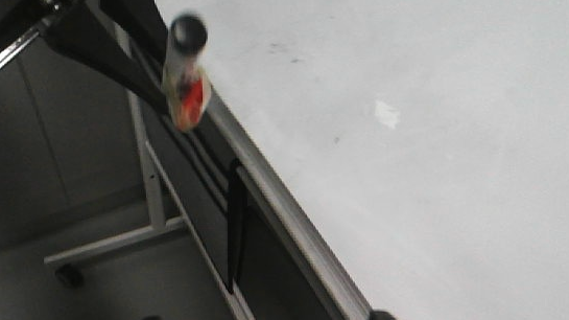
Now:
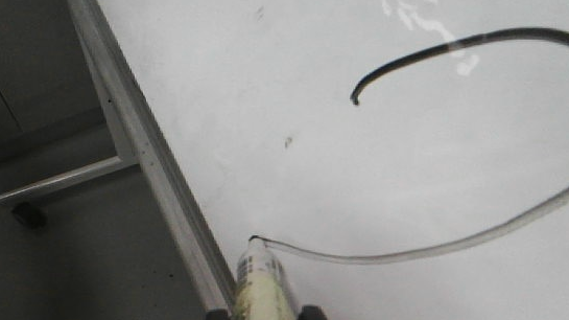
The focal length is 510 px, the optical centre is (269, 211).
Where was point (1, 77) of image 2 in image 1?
[65, 156]
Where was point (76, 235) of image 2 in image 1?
[111, 293]
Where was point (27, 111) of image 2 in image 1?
[79, 185]
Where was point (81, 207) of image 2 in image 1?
[117, 269]
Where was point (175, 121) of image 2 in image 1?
[270, 138]
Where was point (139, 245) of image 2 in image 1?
[167, 302]
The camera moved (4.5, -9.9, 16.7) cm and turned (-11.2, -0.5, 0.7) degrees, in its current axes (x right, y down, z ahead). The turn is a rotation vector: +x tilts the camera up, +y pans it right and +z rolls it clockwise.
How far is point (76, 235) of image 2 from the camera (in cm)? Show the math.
Same point in image 1: (111, 293)
Lens distortion: small
Corrected for the turn = (111, 293) rotated by (11.2, 0.5, -0.7) degrees = (118, 194)
Parallax in x = 118 - 76 = 42 px
Pixels from centre = 118 - 269 = -151 px
Depth = (focal length * move right - pixels from centre * move ahead) / parallax = (510 * 4.5 - (-151) * 16.7) / 42 = (2295 - (-2521.7)) / 42 = 4816.7 / 42 = 114.7 cm
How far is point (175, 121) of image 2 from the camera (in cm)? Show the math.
Same point in image 1: (270, 138)
Lens distortion: small
Corrected for the turn = (270, 138) rotated by (11.2, 0.5, -0.7) degrees = (273, 32)
Parallax in x = 273 - 175 = 98 px
Pixels from centre = 273 - 269 = 4 px
Depth = (focal length * move right - pixels from centre * move ahead) / parallax = (510 * 4.5 - 4 * 16.7) / 98 = (2295 - 66.8) / 98 = 2228.2 / 98 = 22.7 cm
